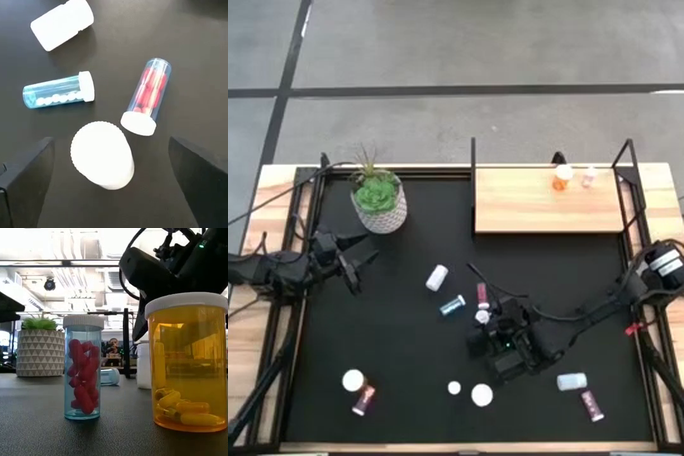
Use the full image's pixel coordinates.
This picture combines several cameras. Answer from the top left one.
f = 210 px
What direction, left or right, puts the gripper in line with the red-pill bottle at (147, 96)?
The answer is right.
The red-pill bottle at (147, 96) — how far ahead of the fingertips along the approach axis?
Around 0.063 m forward.
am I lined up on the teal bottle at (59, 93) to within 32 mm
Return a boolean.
False
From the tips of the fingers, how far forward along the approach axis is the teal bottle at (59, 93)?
Approx. 0.085 m.
